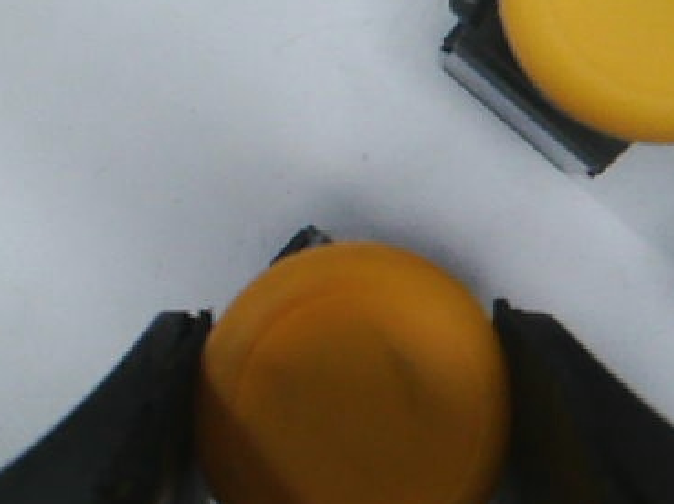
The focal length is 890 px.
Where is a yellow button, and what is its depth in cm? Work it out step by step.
Pixel: (351, 426)
Endpoints: (198, 410), (506, 410)
Size in pixels = 506 - 198 = 308 px
Physical size ≈ 3.7 cm
Depth = focal length × physical size / size in pixels = 890 × 3.7 / 308 = 10.7 cm
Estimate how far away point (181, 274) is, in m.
0.18
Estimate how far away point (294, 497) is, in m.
0.10
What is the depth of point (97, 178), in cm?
18.1
